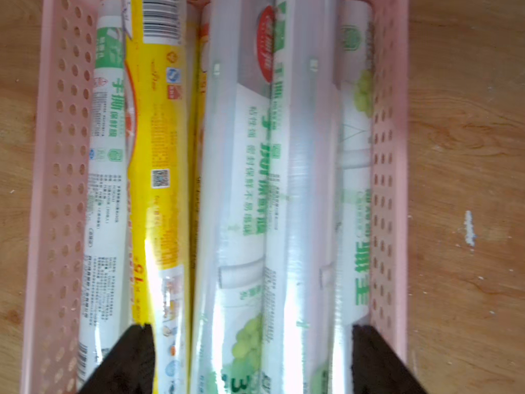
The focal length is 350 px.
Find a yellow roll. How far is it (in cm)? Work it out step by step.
Location: (155, 148)
Edge pixels: (130, 187), (189, 185)
Size in the image = √((189 − 130)² + (187 − 185)²) = 59 px
Real size ≈ 3.9 cm
Depth = focal length × real size / size in the image = 350 × 3.9 / 59 = 23.1 cm
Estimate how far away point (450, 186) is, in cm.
30.0
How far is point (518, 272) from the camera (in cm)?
29.1
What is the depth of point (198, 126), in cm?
25.8
